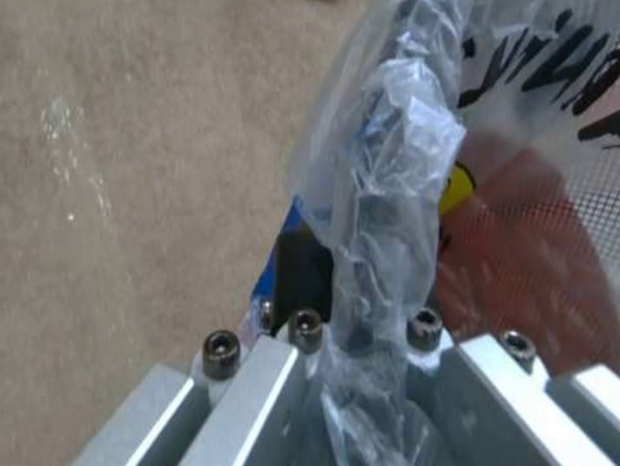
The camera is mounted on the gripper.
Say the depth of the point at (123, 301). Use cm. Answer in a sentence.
Looking through the camera, the point at (123, 301) is about 41 centimetres away.

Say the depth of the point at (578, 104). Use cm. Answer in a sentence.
The estimated depth of the point at (578, 104) from the camera is 17 centimetres.

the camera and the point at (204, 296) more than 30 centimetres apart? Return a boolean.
true

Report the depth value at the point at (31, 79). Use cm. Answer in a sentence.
Seen from the camera, the point at (31, 79) lies at a depth of 44 centimetres.

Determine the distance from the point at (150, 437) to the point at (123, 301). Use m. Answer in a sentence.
The direct distance between the point at (150, 437) and the point at (123, 301) works out to 0.37 metres.

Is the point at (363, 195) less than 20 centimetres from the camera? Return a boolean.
true

